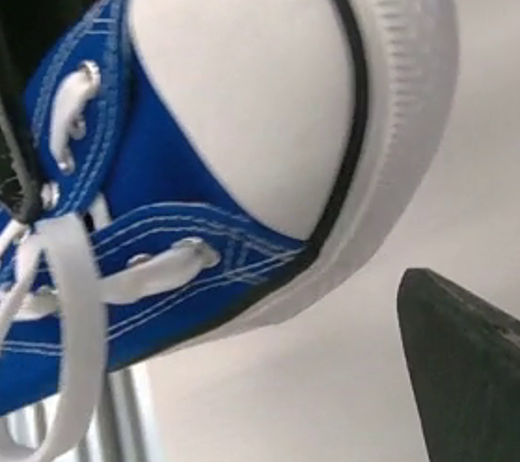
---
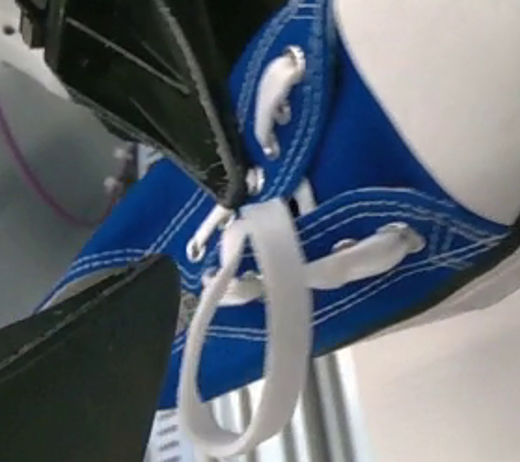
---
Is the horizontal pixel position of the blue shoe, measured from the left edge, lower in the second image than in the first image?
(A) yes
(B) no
(B) no
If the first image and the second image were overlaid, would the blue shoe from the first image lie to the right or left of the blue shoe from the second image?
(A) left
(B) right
(A) left
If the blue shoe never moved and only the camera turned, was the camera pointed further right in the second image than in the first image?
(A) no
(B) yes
(A) no
